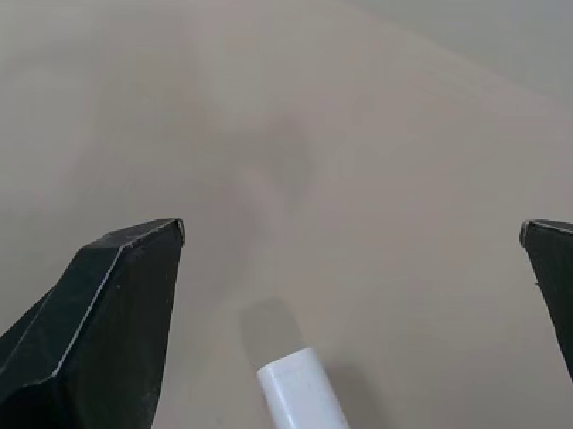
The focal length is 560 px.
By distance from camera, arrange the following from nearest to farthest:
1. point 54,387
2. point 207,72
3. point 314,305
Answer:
point 54,387 → point 314,305 → point 207,72

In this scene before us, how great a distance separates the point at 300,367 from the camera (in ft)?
0.671

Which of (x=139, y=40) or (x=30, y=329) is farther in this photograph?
(x=139, y=40)

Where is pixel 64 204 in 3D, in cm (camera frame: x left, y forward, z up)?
(10.5, 27.0, 0.5)

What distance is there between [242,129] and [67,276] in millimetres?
231

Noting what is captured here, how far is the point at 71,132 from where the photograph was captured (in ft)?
0.952

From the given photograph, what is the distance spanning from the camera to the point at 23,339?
64 millimetres

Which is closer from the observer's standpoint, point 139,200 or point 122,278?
point 122,278

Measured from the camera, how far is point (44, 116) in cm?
29.4

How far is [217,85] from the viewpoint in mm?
311

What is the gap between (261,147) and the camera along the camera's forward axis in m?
0.292

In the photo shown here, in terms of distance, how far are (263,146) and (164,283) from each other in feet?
0.663

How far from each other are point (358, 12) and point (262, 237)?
16.9cm

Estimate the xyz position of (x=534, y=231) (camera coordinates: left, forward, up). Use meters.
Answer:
(-0.044, 0.099, -0.003)

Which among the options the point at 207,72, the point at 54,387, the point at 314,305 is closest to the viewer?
the point at 54,387

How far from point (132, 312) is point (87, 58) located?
0.273 m

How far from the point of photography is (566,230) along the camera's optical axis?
0.290 feet

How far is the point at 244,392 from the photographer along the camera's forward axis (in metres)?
0.233

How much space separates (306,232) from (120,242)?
7.57 inches

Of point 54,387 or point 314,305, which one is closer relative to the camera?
point 54,387

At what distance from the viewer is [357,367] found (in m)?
0.234

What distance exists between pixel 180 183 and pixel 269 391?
0.118 meters

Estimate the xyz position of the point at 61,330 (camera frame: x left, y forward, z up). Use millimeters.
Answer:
(25, 65, -13)
